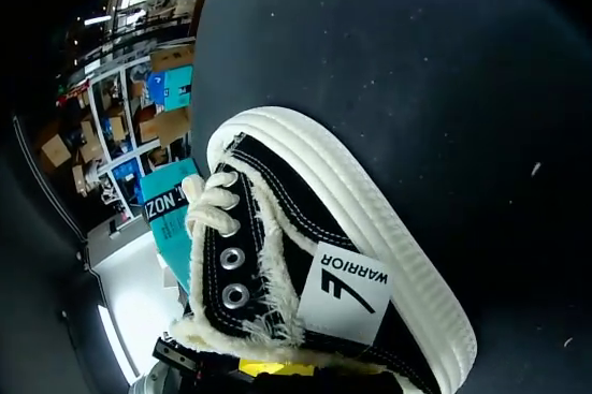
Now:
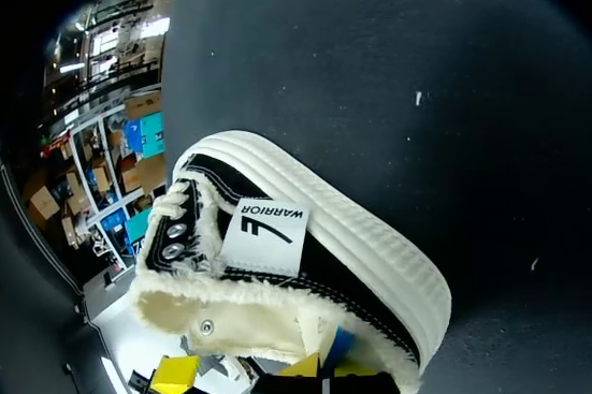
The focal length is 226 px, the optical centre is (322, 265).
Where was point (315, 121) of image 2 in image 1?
[407, 138]
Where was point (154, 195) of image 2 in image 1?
[170, 150]
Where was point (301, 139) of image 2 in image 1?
[383, 149]
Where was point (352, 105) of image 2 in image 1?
[460, 140]
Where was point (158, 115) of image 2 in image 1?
[186, 69]
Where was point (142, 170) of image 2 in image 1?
[161, 122]
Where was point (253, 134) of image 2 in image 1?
[318, 123]
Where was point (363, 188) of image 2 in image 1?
[443, 228]
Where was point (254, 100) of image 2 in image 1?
[325, 83]
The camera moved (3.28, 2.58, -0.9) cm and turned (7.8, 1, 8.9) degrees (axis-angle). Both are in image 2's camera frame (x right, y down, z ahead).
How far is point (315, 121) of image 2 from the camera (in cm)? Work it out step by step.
Match in image 1: (407, 138)
Lens distortion: too large to triangulate
Depth by eye ≈ 10.4 cm
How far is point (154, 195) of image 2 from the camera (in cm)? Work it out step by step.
Match in image 1: (170, 150)
Lens distortion: too large to triangulate
Depth by eye ≈ 225.9 cm
